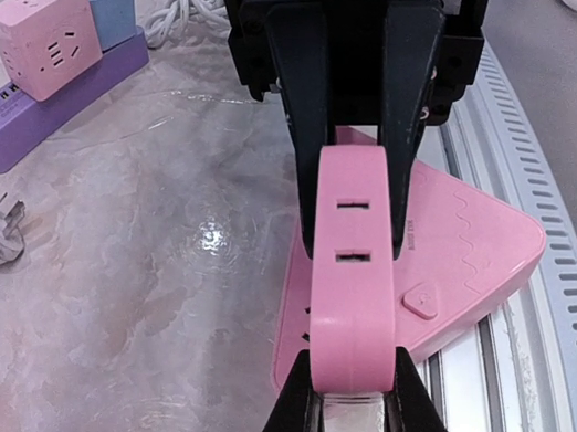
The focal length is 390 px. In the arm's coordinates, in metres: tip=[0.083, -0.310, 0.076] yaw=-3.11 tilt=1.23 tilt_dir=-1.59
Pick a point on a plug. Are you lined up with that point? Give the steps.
Plug: pixel (43, 32)
Going straight down, the gripper lands at: (351, 363)
Error right in the image ~ -0.186 m
Error up in the image ~ 0.157 m
Image right, in the arm's axes = (cos(yaw), sin(yaw)) = (cos(-3.11), sin(-3.11)) = (-1.000, -0.032)
Image up, in the arm's axes = (-sin(yaw), cos(yaw)) = (0.032, -1.000)
Move = error right * image right + error up * image up = -0.186 * (-1.000, -0.032) + 0.157 * (0.032, -1.000) = (0.191, -0.151) m
Target = tip + move = (0.083, -0.310) + (0.191, -0.151) = (0.274, -0.461) m
Distance to move = sqrt(0.191**2 + (-0.151)**2) = 0.243 m
Lined up (within 0.02 m)? 0.243 >= 0.02, so no
